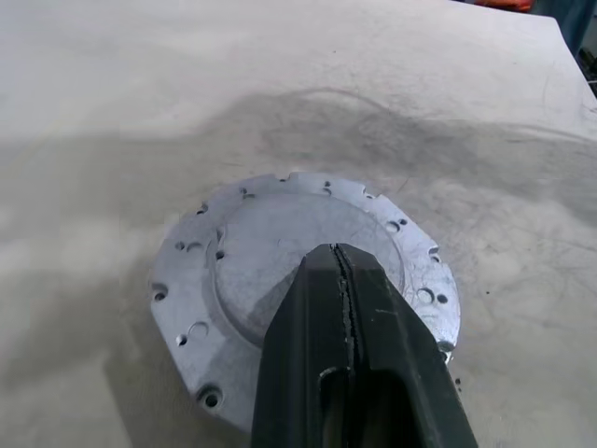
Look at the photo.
Of the surface at (509,256) and the lid at pixel (266,252), the camera is farther from the surface at (509,256).
Between the surface at (49,391) and the surface at (143,213), the greater distance from the camera belongs to the surface at (143,213).
The surface at (441,165) sits 22.5cm from the camera.
The image puts the surface at (556,391) at a depth of 13.4cm.
From where the picture was taken, the surface at (399,289) is about 10.4cm away.
The estimated distance from the surface at (556,391) to the surface at (399,289) is 8.5cm.
The image puts the surface at (243,59) at a depth of 29.2cm.
The distance of the lid at pixel (266,252) from the surface at (49,391) is about 8.3cm.
